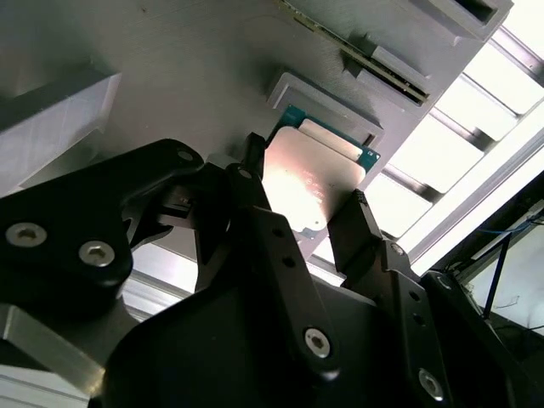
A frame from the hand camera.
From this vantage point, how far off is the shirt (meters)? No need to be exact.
Shirt not found
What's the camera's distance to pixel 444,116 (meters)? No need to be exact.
Roughly 0.18 meters
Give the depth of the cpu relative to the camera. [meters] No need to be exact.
Roughly 0.15 meters
